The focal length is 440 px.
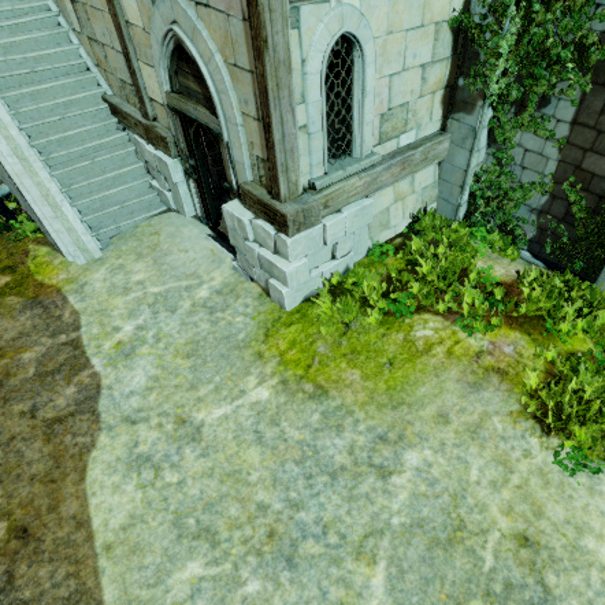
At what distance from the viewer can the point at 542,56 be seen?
691 cm

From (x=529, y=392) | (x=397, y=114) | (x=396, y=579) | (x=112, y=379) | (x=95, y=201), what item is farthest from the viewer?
(x=95, y=201)

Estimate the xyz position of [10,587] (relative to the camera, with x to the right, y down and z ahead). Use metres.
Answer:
(-3.18, 3.16, 5.08)

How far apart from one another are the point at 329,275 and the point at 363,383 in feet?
7.17

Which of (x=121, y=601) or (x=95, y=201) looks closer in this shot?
(x=121, y=601)

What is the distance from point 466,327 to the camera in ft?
22.2

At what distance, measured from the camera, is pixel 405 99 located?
752cm

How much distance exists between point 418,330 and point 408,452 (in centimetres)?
207

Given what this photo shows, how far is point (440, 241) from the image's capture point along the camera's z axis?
7981 mm

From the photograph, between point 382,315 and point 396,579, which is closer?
point 396,579

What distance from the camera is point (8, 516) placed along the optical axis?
5664mm

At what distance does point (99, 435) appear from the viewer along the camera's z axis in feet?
21.0

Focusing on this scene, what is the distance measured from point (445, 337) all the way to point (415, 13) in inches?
195

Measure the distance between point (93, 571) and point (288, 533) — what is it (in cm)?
218

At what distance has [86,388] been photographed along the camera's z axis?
7.03 meters

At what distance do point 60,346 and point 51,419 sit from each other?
4.78 ft

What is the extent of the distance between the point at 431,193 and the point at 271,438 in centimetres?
603

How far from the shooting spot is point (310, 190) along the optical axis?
7.08 meters

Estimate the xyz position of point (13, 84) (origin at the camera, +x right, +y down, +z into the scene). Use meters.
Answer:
(-5.84, -4.45, 10.07)

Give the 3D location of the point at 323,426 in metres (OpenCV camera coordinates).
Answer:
(0.34, 1.78, 6.15)

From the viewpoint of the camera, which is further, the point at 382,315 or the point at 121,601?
the point at 382,315

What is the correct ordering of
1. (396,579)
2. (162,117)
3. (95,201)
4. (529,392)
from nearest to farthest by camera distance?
1. (396,579)
2. (529,392)
3. (162,117)
4. (95,201)

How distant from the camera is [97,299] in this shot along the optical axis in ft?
28.0
